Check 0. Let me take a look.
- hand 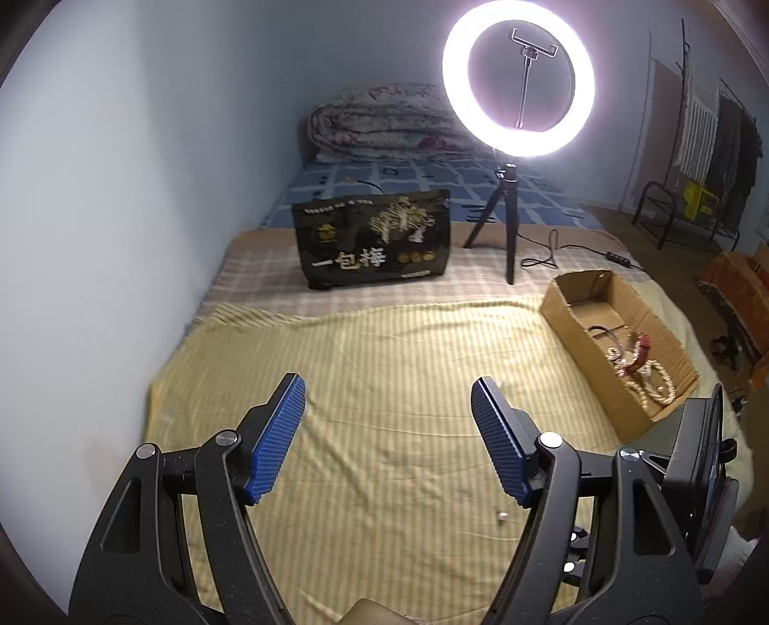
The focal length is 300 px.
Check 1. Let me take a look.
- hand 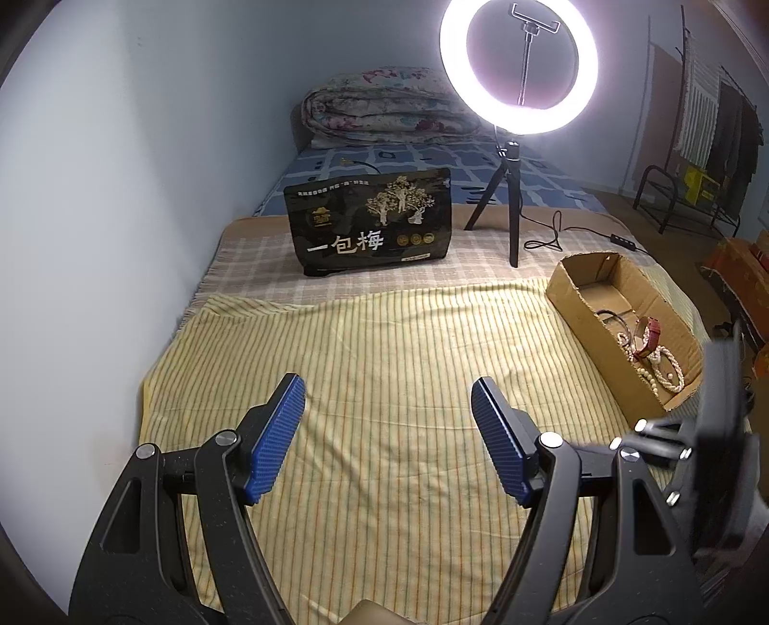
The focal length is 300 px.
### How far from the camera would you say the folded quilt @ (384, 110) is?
0.952 meters.

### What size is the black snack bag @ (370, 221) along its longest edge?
0.237 meters.

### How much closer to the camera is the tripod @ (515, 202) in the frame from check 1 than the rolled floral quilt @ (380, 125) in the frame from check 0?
0.569 meters.

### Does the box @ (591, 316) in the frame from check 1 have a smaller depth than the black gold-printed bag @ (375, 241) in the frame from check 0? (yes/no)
Yes.

